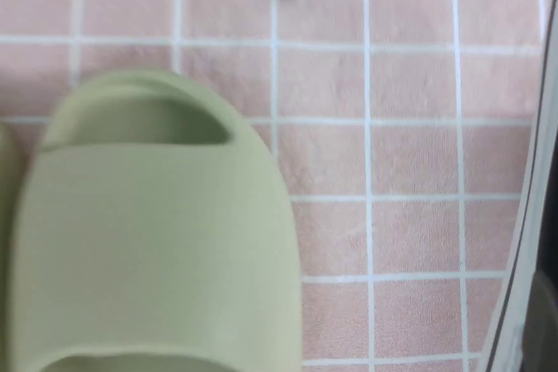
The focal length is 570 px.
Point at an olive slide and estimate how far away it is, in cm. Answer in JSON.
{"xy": [154, 240], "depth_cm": 20.6}
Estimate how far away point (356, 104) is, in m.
0.29
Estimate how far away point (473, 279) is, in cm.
28.8
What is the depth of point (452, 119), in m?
0.30
